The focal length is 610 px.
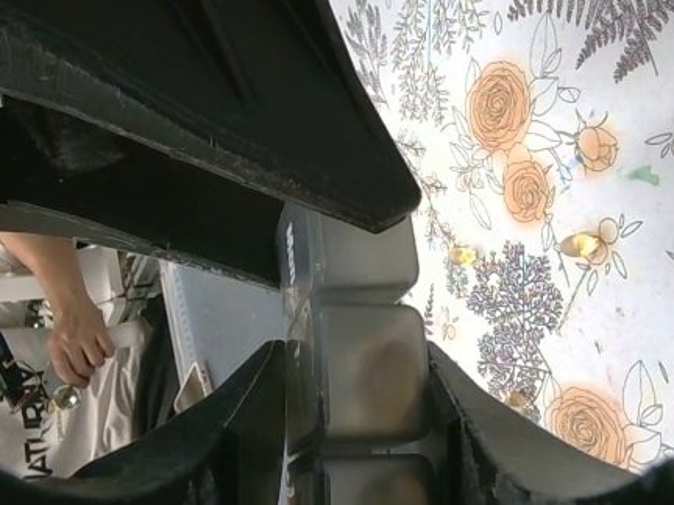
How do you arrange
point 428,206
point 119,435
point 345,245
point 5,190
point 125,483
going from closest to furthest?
1. point 125,483
2. point 345,245
3. point 5,190
4. point 428,206
5. point 119,435

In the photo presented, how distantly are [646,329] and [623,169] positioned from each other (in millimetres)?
60

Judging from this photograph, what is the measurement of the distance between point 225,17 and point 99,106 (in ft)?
0.098

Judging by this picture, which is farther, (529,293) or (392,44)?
(392,44)

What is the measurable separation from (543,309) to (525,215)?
0.137 feet

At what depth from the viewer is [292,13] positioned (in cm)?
12.2

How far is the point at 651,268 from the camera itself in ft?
0.709

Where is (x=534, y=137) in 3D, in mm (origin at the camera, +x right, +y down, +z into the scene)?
(84, -48, 258)

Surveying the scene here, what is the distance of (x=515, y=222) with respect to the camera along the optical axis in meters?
0.272

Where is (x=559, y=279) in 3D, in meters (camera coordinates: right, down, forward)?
(0.094, 0.012, 0.253)

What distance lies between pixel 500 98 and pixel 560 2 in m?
0.047

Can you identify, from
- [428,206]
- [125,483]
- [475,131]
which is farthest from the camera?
[428,206]

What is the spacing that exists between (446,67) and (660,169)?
0.126 meters

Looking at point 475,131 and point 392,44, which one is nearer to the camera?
point 475,131

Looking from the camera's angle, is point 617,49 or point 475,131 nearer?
point 617,49

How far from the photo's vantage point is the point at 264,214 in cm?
16.0

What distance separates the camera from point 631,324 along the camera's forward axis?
0.225m

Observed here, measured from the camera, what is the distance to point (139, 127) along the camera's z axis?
0.346 ft

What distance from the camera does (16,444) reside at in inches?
42.96

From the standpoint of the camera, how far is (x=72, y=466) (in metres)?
1.084

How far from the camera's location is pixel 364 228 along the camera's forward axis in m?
0.119

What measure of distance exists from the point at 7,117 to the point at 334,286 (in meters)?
0.093

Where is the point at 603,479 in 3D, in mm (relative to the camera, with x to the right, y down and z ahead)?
(30, 25, 66)
